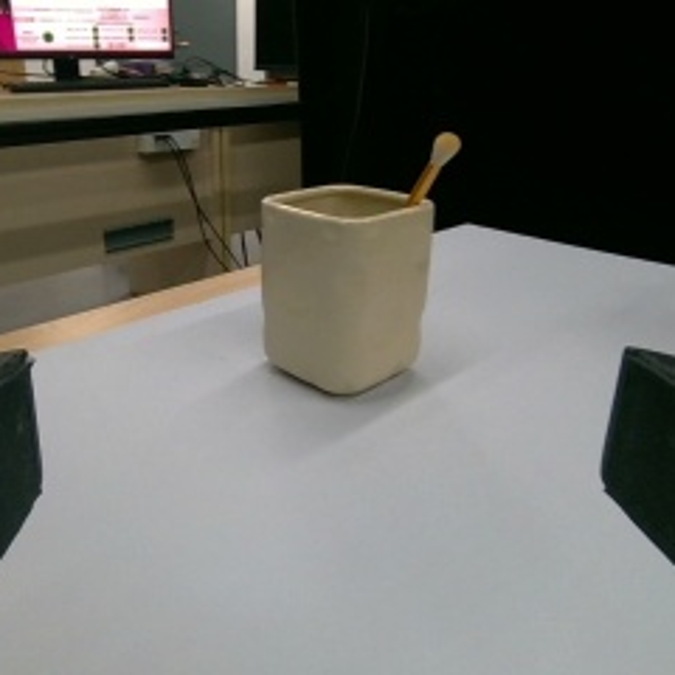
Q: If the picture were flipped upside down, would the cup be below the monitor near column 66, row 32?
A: no
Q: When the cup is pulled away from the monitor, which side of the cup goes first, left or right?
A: right
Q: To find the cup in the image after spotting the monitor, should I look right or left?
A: right
